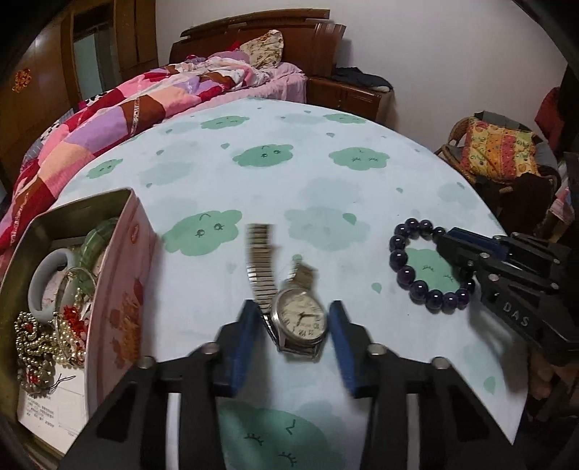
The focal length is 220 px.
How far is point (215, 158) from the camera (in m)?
0.221
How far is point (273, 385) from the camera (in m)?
0.100
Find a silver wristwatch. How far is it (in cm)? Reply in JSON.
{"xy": [294, 319], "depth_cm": 11.3}
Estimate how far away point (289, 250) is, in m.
0.153
